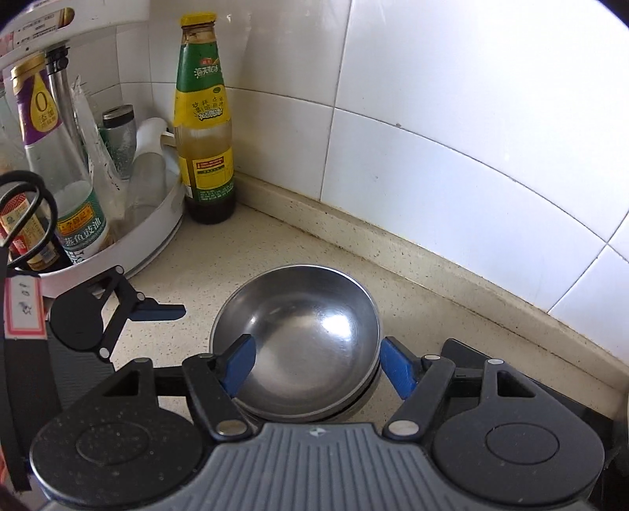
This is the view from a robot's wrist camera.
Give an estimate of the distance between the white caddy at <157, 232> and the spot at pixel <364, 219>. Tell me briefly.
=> My estimate is 9.7 inches.
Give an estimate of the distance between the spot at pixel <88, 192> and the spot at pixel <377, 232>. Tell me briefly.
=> My estimate is 12.5 inches.
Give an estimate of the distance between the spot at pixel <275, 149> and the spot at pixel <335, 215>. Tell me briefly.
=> My estimate is 4.4 inches.
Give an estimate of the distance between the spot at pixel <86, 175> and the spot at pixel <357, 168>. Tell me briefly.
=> My estimate is 11.2 inches.
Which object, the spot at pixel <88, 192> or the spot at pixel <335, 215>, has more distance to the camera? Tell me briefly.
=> The spot at pixel <335, 215>, it's more distant.
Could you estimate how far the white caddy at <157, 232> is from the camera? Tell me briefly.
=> Approximately 12.1 inches.
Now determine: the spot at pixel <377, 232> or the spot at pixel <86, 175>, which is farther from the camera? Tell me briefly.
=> Looks like the spot at pixel <377, 232>.
